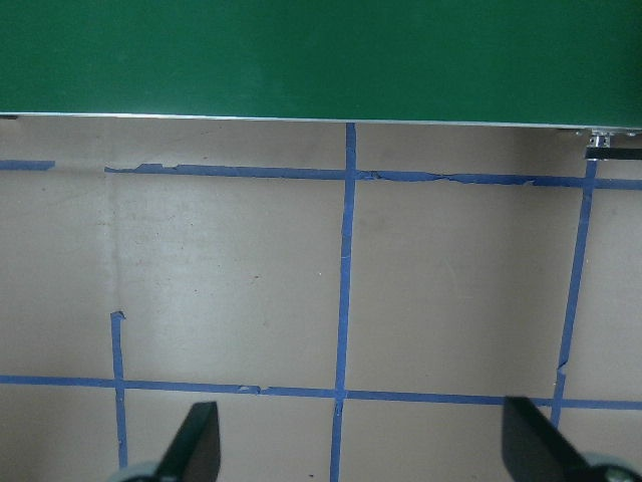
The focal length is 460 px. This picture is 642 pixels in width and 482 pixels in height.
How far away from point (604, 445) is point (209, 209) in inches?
20.07

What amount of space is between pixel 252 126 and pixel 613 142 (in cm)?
34.0

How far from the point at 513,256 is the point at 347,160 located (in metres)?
0.199

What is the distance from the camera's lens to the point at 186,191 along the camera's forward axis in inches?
18.86

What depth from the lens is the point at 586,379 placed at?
1.658 ft

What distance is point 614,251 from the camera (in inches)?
18.83

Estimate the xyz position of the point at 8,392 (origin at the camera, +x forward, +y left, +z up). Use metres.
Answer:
(0.528, 0.363, -0.174)

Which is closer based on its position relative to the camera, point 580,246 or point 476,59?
point 476,59

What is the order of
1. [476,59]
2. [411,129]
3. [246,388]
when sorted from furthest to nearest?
[246,388]
[411,129]
[476,59]

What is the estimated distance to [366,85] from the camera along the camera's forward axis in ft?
1.253

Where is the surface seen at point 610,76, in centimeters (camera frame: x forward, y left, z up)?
(37.8, -23.3, 13.4)

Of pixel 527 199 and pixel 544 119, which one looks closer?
pixel 544 119

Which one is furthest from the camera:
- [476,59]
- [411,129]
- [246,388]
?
[246,388]

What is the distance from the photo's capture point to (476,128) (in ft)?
1.506

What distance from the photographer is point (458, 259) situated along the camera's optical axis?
1.589 ft

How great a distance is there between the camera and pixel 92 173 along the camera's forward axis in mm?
478

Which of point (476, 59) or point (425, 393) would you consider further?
point (425, 393)

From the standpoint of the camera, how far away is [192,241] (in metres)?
0.489

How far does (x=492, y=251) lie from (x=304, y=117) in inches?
9.50

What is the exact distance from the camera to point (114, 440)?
1.757ft

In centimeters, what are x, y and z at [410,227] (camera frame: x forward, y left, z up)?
(48.0, -8.8, 1.3)

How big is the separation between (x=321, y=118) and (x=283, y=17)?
8.6 centimetres

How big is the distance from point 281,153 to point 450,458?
389 millimetres
